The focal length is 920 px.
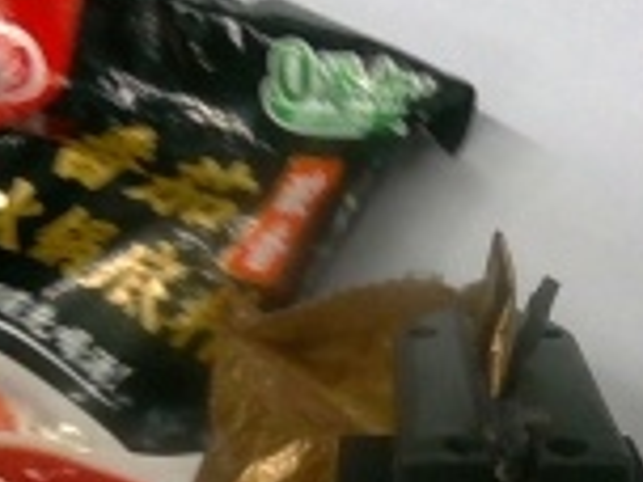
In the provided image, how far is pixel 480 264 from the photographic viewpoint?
204 mm

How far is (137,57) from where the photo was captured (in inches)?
9.10

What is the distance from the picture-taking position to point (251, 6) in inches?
9.10

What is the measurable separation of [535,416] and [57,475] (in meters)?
0.117

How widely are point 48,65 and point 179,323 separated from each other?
89 millimetres

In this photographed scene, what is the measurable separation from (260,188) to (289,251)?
26 mm

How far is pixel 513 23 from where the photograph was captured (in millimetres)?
240

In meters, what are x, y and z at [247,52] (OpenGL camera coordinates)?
(-0.016, 0.042, -0.218)

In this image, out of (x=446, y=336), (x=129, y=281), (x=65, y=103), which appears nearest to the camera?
(x=446, y=336)

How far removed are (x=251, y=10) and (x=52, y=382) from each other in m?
0.100

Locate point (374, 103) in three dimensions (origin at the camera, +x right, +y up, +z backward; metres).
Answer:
(0.011, 0.028, -0.197)

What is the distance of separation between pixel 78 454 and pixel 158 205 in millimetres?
58

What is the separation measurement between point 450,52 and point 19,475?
0.473 feet

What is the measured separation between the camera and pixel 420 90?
0.193m

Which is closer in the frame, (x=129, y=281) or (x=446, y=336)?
(x=446, y=336)

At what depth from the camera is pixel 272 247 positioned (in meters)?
0.195

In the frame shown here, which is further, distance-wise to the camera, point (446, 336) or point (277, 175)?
point (277, 175)

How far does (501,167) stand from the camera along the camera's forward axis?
217 millimetres

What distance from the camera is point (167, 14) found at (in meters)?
0.228

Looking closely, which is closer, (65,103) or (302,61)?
(302,61)

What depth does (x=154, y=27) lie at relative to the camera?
0.229m

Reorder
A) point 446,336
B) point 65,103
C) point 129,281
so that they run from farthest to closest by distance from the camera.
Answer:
1. point 65,103
2. point 129,281
3. point 446,336

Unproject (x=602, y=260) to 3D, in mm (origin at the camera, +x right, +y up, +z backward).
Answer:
(61, -4, -197)
